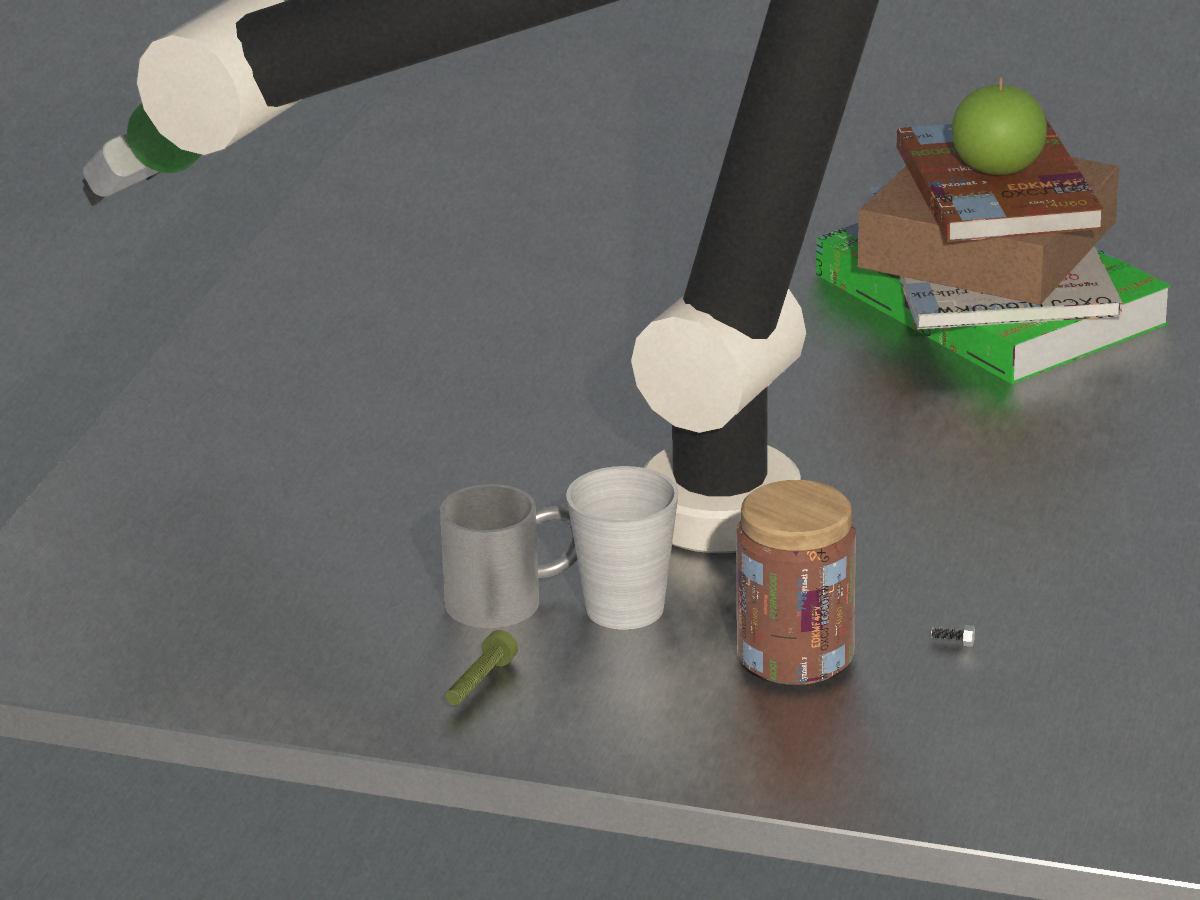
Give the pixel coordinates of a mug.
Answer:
[495,554]

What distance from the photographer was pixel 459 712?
233.8 cm

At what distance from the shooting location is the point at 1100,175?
2.821 meters

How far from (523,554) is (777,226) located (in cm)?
28.4

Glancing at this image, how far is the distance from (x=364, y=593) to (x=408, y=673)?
111 millimetres

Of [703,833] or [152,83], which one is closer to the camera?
[703,833]

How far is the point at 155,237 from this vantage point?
5067 millimetres

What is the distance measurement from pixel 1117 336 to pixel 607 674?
621 mm

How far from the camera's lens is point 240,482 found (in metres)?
2.616

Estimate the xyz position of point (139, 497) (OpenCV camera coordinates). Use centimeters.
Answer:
(-34.1, 3.5, 259.9)

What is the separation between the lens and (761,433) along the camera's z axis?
250.4 centimetres

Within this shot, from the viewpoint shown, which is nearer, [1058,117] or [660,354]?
[660,354]

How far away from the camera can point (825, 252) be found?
9.439ft

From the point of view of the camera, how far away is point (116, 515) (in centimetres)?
257.7

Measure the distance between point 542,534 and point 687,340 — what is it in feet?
0.649

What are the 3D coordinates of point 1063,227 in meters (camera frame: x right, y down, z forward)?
(0.361, -0.173, 2.731)

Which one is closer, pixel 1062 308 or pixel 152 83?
pixel 152 83

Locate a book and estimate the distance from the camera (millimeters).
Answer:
(998, 197), 2749 millimeters

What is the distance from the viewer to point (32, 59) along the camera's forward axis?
5.658 m
